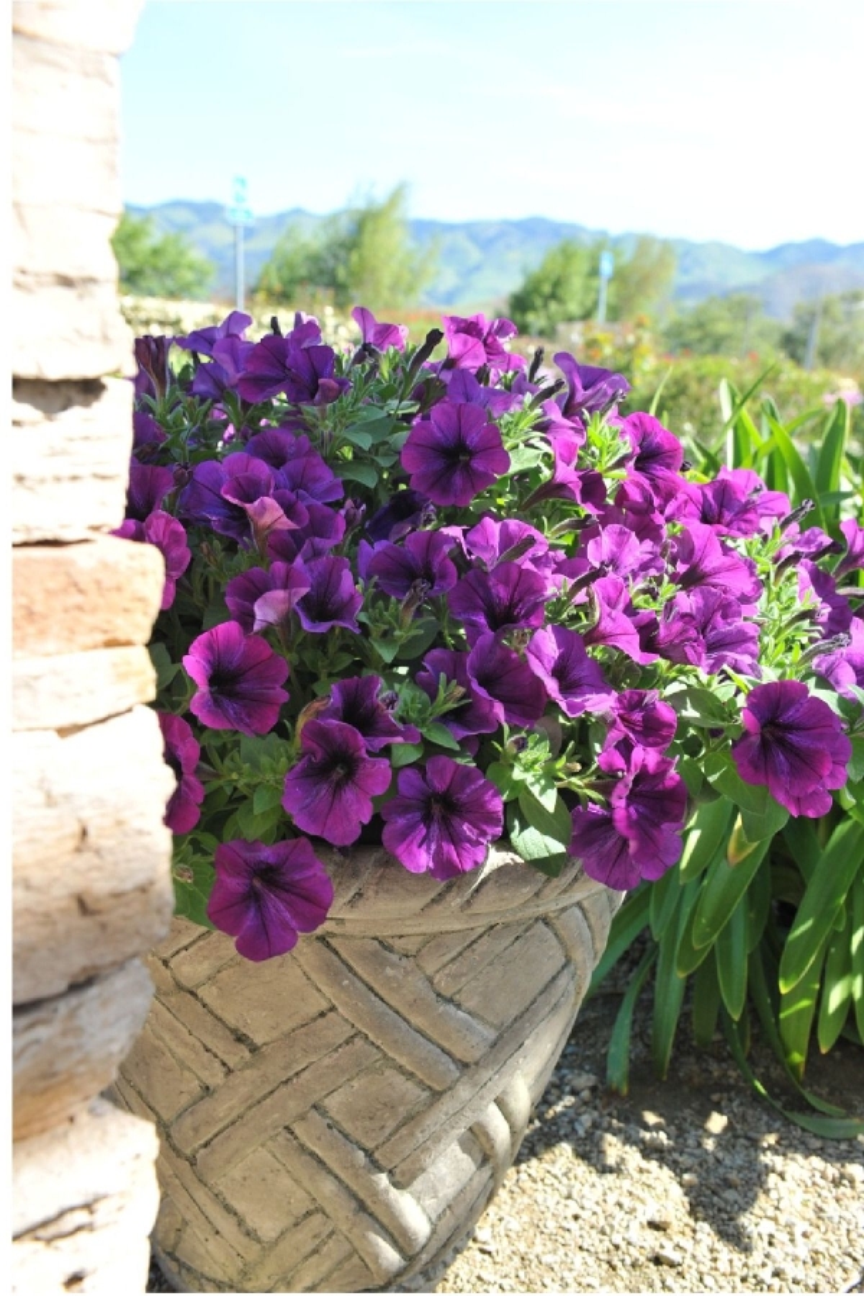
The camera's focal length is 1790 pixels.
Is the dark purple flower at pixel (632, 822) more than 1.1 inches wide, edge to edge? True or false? True
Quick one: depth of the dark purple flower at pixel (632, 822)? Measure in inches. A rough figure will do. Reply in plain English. Along the camera's viewing axis, the dark purple flower at pixel (632, 822) is 43 inches out.
